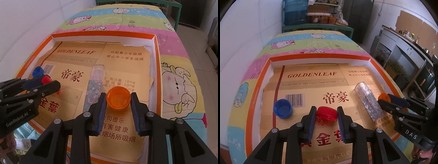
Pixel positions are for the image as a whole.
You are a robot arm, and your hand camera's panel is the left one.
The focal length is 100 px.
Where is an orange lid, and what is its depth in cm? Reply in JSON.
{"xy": [119, 100], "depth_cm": 11.9}
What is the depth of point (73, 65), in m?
0.188
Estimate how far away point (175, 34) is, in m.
0.263
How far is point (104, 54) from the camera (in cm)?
20.4
